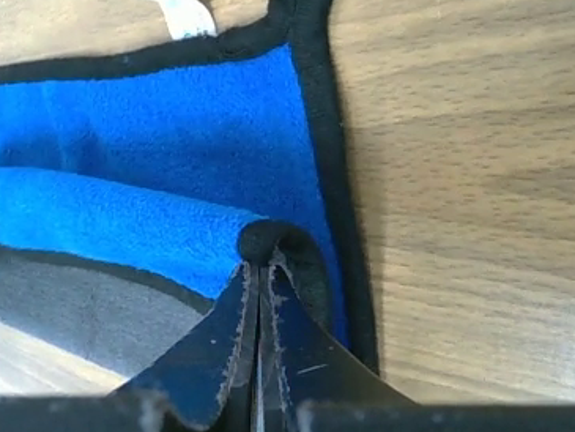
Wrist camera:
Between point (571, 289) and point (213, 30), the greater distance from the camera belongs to point (213, 30).
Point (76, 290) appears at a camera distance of 29.7 centimeters.
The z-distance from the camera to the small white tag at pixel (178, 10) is 21.5 centimeters.
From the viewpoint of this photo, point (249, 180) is 21.7 centimeters away.
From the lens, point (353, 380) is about 7.9 centimeters away.
